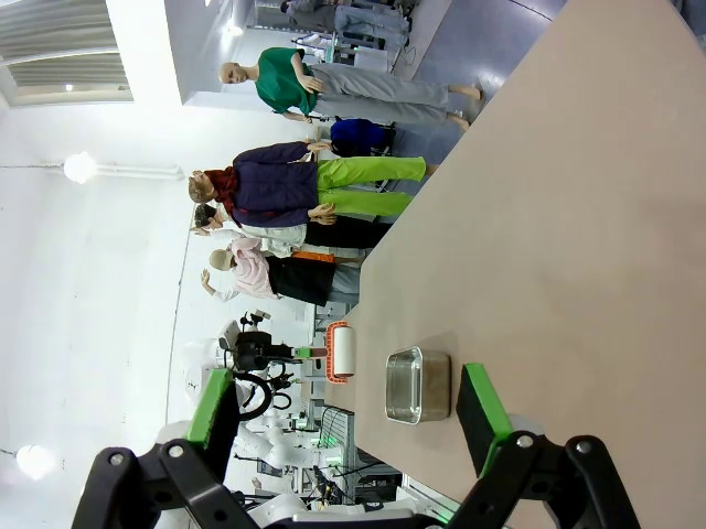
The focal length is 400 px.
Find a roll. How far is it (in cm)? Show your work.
Location: (344, 335)
Edges: (344, 326), (344, 376)
Span in pixels = 376 - 326 = 50 px
Real span ≈ 10.4 cm
Depth = focal length · real span / span in pixels = 400 · 10.4 / 50 = 83.2 cm
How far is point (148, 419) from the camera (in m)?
4.048
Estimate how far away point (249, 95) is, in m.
4.132
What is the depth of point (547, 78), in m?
0.427
